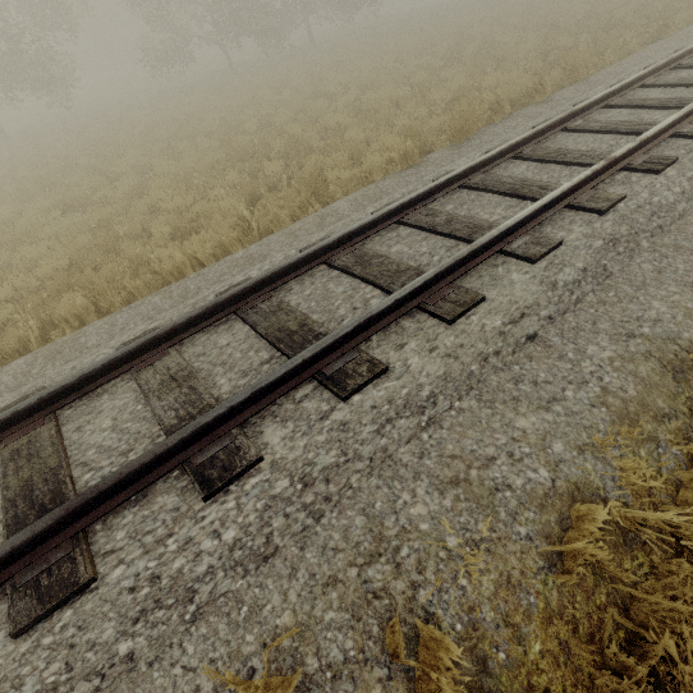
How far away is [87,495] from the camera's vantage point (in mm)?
2675

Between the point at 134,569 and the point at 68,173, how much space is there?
15.9 meters

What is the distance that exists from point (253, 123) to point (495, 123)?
842cm

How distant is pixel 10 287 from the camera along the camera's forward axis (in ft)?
22.6

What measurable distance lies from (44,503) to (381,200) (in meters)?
5.65

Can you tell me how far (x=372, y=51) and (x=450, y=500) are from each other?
2596cm

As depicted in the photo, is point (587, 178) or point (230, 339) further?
point (587, 178)

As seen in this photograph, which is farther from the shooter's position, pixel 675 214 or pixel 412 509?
pixel 675 214

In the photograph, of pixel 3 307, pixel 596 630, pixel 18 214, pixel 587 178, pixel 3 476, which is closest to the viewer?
pixel 596 630

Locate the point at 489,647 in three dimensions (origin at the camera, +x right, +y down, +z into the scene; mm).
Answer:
(749, 1585, 2066)

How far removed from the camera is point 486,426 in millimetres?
2946

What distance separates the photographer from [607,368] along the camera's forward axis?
3141 mm

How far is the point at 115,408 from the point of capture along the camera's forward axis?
3.68 m

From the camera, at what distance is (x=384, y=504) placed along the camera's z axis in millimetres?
2629

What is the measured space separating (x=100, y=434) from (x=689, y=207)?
6435 millimetres

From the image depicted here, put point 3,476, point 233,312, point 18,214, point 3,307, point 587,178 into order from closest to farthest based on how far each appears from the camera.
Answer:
point 3,476 → point 233,312 → point 587,178 → point 3,307 → point 18,214

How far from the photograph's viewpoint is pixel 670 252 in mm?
4113

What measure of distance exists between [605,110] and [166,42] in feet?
102

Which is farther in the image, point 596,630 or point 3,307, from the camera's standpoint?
point 3,307

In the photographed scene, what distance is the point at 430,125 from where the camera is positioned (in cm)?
948

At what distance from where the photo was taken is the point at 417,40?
2253cm

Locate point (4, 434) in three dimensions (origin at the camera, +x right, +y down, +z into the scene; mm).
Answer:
(-3052, 789, 3591)
